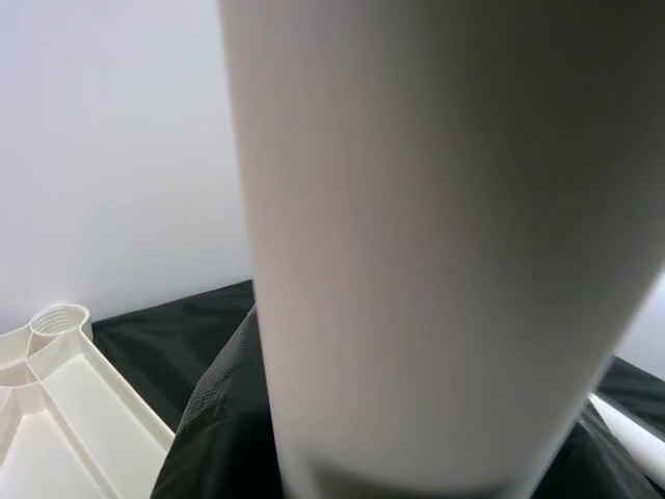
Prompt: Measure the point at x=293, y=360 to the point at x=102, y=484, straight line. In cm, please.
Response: roughly 36.2 centimetres

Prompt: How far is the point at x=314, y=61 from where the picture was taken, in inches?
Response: The depth is 1.8 inches.

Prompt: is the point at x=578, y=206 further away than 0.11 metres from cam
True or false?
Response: false

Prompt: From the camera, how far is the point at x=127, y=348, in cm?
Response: I'd say 46.3 centimetres.

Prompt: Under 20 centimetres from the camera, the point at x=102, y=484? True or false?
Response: false

